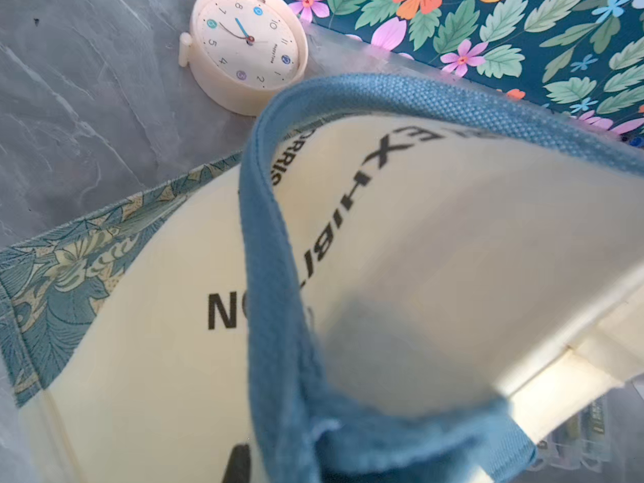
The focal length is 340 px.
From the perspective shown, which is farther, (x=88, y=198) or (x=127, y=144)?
(x=127, y=144)

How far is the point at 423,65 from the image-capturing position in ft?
1.780

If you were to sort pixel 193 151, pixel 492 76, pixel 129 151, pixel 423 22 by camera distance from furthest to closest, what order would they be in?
pixel 492 76 > pixel 423 22 > pixel 193 151 > pixel 129 151

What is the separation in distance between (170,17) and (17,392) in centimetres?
36.9

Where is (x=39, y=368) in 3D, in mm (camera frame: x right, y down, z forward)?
(-206, 86, 213)

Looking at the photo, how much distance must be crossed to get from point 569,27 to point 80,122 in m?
0.604

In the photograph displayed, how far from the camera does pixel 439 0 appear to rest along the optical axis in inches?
18.55

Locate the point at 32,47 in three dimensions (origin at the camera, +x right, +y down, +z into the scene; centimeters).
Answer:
(-27.0, -17.1, 28.8)

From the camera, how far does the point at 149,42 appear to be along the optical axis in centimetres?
34.4

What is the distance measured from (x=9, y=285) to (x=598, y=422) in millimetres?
666

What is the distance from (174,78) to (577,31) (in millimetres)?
524

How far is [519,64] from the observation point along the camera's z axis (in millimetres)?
575

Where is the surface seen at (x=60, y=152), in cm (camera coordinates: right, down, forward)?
(-23.2, -7.5, 27.4)

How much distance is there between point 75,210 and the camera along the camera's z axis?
26.6 centimetres

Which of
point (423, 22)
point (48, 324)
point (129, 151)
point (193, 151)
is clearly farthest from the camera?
point (423, 22)

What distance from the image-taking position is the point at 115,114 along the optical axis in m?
0.306

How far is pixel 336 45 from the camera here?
469mm

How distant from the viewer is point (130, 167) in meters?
0.299

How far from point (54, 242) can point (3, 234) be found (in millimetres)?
37

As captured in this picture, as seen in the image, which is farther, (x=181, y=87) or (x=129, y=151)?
(x=181, y=87)

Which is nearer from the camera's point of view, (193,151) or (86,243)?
(86,243)

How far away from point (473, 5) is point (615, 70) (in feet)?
0.888

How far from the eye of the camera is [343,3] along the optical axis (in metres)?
0.454
